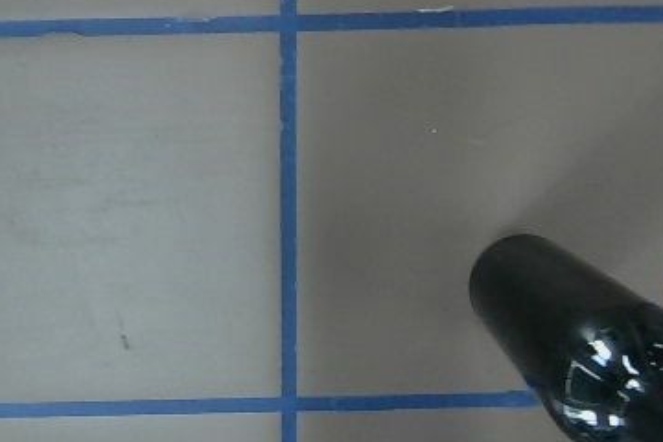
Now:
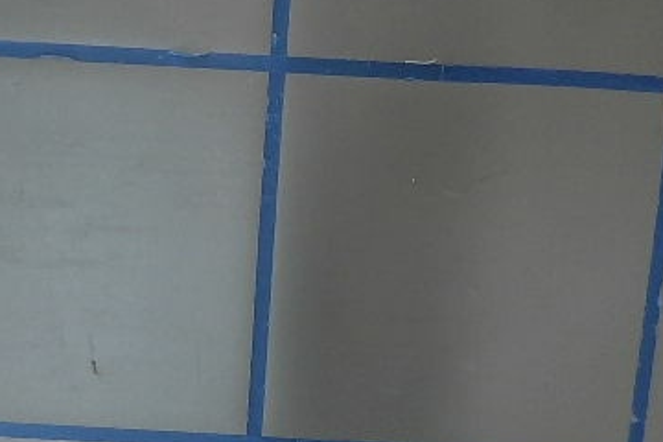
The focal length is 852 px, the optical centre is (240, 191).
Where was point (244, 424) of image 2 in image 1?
[278, 386]
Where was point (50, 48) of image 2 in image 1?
[54, 25]
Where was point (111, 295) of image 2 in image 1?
[136, 270]
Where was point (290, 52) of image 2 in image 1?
[300, 10]
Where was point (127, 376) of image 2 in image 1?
[160, 348]
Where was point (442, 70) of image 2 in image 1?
[457, 16]
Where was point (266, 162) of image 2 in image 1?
[282, 125]
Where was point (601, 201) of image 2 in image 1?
[626, 138]
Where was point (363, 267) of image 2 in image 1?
[388, 223]
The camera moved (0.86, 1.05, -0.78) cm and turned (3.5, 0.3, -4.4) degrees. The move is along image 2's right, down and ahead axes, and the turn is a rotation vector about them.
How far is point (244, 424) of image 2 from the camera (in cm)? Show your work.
Match in image 1: (278, 386)
Lens distortion: small
With the camera's turn undone = (278, 386) rotated by (-3.5, -0.3, 4.4) degrees = (257, 444)
Disparity in y = 444 - 424 = 20 px
Pixels from centre = 444 - 191 = 253 px
Depth = (focal length * move down - pixels from centre * move ahead) / disparity = (852 * 1.05 - 253 * (-0.78)) / 20 = (894.6 - (-197.34)) / 20 = 1091.94 / 20 = 54.6 cm
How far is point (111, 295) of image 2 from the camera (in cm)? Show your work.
Match in image 1: (136, 270)
Lens distortion: small
With the camera's turn undone = (136, 270) rotated by (-3.5, -0.3, 4.4) degrees = (123, 314)
Disparity in y = 314 - 295 = 19 px
Pixels from centre = 314 - 191 = 123 px
Depth = (focal length * move down - pixels from centre * move ahead) / disparity = (852 * 1.05 - 123 * (-0.78)) / 19 = (894.6 - (-95.94)) / 19 = 990.54 / 19 = 52.1 cm
